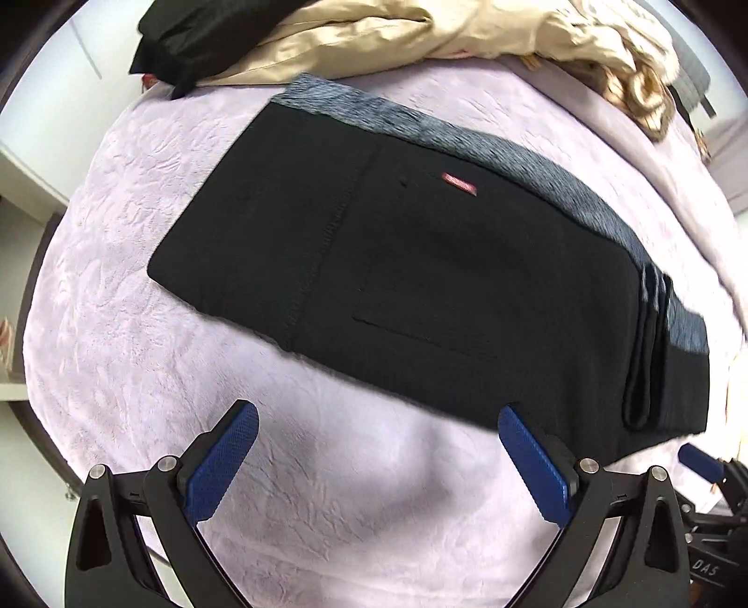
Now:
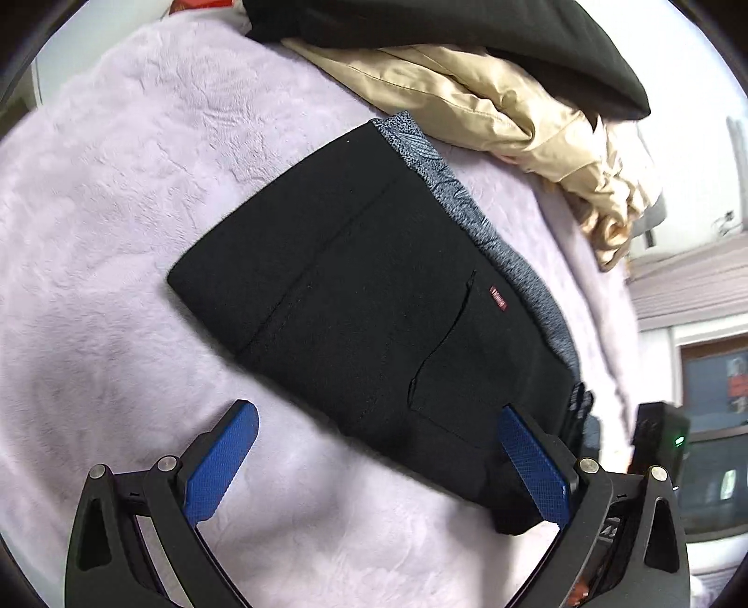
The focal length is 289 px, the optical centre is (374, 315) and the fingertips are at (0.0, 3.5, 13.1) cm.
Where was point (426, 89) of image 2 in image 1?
[310, 46]
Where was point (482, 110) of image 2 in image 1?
[363, 29]
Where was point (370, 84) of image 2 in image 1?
[272, 71]
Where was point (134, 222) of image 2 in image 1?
[132, 253]
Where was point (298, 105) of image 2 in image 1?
[217, 123]
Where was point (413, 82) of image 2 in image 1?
[299, 48]
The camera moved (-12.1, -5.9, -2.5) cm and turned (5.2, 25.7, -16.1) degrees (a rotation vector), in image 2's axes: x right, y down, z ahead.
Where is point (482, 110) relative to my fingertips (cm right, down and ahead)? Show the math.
Same point in image 1: (363, 29)
Lens distortion: significant, but it mostly cancels in the depth
With the camera's turn undone = (363, 29) rotated by (-5.2, -25.7, 16.1) degrees = (310, 53)
Parallax in x = 310 − 482 = -172 px
Pixels from centre = 310 − 374 = -64 px
Depth = (focal length × move right − pixels from centre × move ahead) ÷ parallax = (289 × (-12.1) − (-64) × (-2.5)) ÷ (-172) = (-3496.9 − 160) ÷ (-172) = -3656.9 ÷ (-172) = 21.3 cm
Right of the camera ≈ 10.4 cm
Down from the camera ≈ -19.8 cm
From the fingertips = (right, down, depth) − fingertips = (10.4, -19.8, 21.3) − (0.0, 3.5, 13.1) = (10.4, -23.3, 8.2) cm
Between the fingers? no
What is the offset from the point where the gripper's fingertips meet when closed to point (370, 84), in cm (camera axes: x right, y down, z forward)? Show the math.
Same point in image 1: (272, 71)
Lens distortion: too large to triangulate
Depth by eye ≈ 21.0 cm
Right of the camera ≈ -0.3 cm
Down from the camera ≈ -21.9 cm
From the fingertips = (right, down, depth) − fingertips = (-0.3, -21.9, 21.0) − (0.0, 3.5, 13.1) = (-0.3, -25.4, 7.9) cm
Between the fingers? no
